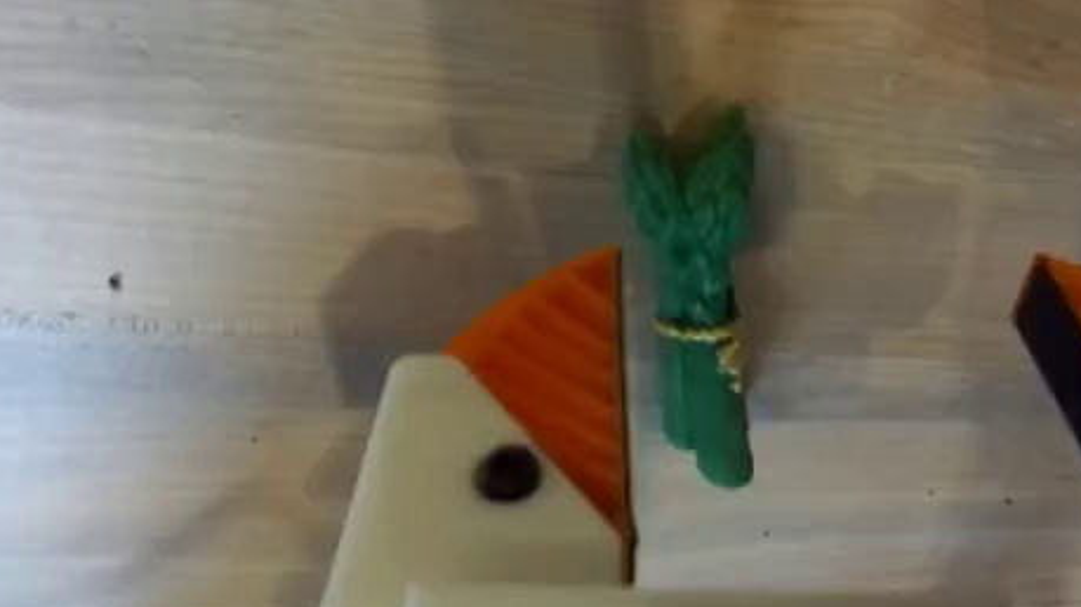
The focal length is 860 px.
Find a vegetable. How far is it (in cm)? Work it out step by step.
Pixel: (691, 302)
Endpoints: (688, 114), (688, 450)
Apparent size = 450 − 114 = 336 px
Actual size ≈ 9.1 cm
Depth = focal length × actual size ÷ apparent size = 860 × 9.1 ÷ 336 = 23.3 cm
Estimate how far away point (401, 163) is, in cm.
20.7
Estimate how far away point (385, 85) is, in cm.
20.1
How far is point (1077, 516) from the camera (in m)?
0.33
